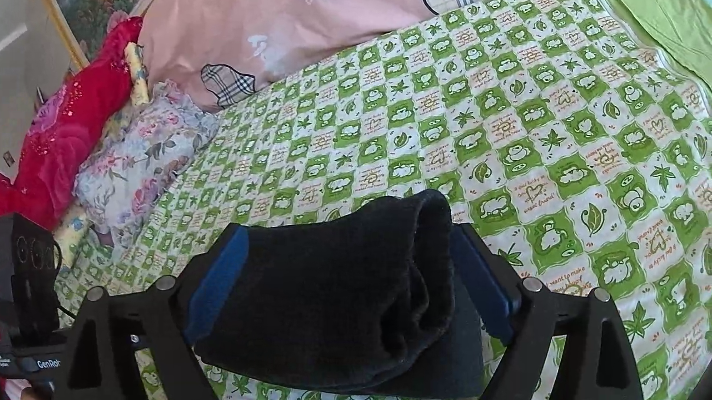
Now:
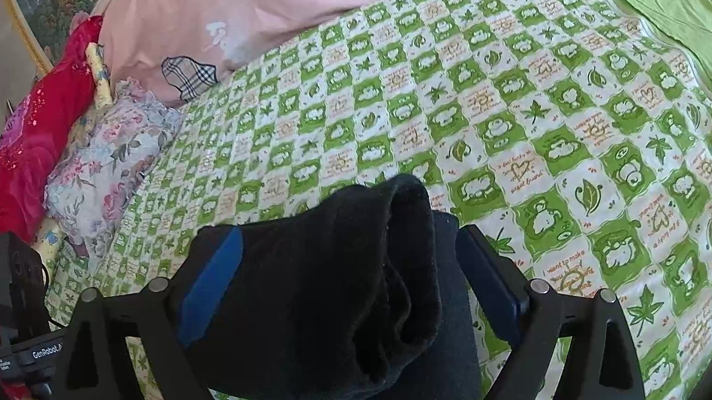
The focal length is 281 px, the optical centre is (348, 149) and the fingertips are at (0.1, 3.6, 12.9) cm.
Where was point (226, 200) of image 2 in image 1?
[260, 204]
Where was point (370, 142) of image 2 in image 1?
[400, 160]
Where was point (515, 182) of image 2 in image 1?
[529, 203]
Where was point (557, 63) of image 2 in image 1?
[576, 94]
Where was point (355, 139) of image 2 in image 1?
[387, 156]
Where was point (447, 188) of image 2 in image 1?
[468, 205]
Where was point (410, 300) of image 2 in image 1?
[428, 295]
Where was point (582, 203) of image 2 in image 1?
[587, 225]
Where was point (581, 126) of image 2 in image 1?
[592, 155]
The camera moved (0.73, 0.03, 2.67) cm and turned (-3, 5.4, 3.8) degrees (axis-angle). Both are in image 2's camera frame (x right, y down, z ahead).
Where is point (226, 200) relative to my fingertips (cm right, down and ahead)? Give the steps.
In image 1: (260, 204)
Lens distortion: small
Without the rotation = (260, 204) rotated by (3, -5.4, -3.8) degrees = (234, 197)
Parallax in x = 234 − 226 = 8 px, too small to triangulate
Estimated depth ≈ 34.0 cm
Right of the camera ≈ -16.0 cm
Down from the camera ≈ 6.7 cm
Offset = (right, down, depth) − fingertips = (-16.0, 6.7, 34.0) − (0.1, 3.6, 12.9) = (-16.1, 3.1, 21.1) cm
Between the fingers? no
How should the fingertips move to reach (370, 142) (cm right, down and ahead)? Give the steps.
In image 1: (400, 160)
Lens distortion: small
Without the rotation = (400, 160) rotated by (3, -5.4, -3.8) degrees = (373, 143)
Parallax in x = 373 − 370 = 3 px, too small to triangulate
Estimated depth ≈ 29.8 cm
Right of the camera = (x − centre x) × depth ÷ focal length = (370 − 348) × 29.8 ÷ 281 = 2.3 cm
Down from the camera = (y − centre y) × depth ÷ focal length = (142 − 149) × 29.8 ÷ 281 = -0.7 cm
Offset = (right, down, depth) − fingertips = (2.3, -0.7, 29.8) − (0.1, 3.6, 12.9) = (2.2, -4.3, 16.9) cm
Between the fingers? no
